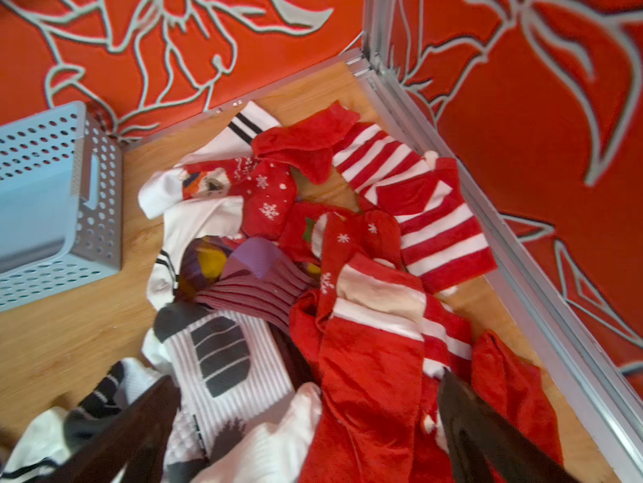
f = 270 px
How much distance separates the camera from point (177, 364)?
About 0.220 meters.
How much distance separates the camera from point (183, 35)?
About 0.353 meters.
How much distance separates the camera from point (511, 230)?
About 0.342 meters.
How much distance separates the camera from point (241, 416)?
About 0.212 meters.
